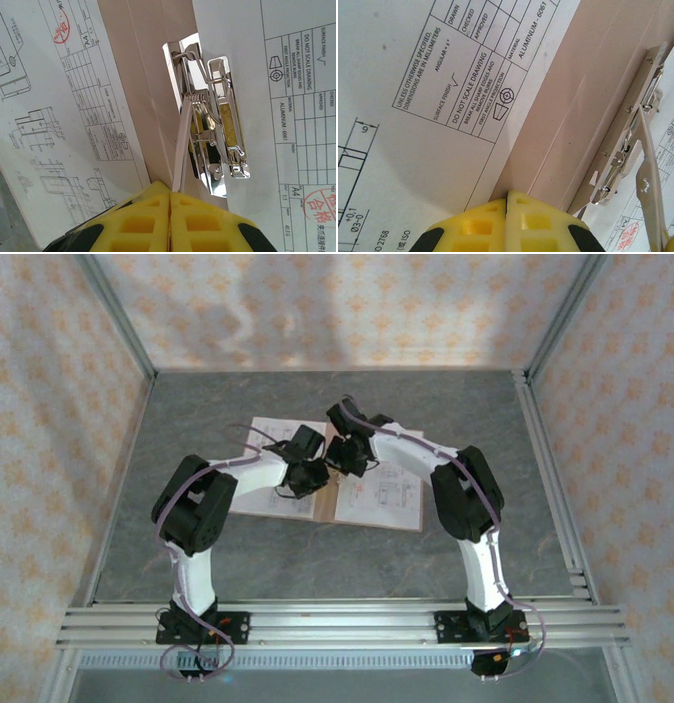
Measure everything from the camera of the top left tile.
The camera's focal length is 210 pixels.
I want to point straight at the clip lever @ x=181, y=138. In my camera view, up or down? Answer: up
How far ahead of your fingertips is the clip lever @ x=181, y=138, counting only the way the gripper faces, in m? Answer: 0.032m
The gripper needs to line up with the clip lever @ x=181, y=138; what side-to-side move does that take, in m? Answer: 0.006m right
